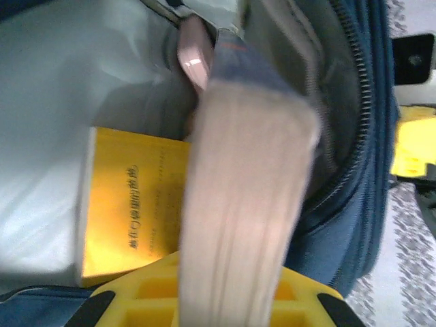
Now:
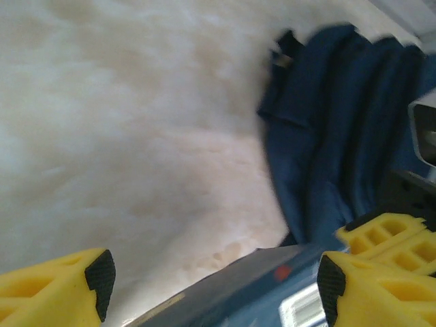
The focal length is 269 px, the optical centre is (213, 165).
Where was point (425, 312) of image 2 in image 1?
on the gripper
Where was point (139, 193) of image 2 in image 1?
out of view
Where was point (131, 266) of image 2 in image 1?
out of view
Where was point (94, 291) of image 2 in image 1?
on the gripper
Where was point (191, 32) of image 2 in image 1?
out of view
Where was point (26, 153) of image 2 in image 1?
out of view
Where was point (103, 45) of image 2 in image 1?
out of view
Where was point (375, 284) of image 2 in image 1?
on the gripper
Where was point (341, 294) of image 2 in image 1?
on the gripper
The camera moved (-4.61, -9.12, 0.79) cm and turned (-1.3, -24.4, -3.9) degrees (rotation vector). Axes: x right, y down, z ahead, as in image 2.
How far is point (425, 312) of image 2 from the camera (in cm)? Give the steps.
Match in image 1: it moves with the camera, so can't triangulate
Estimated depth ≈ 5.8 cm
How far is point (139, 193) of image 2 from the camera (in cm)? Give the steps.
Match in image 1: out of view, so can't triangulate
Estimated depth ≈ 23.9 cm
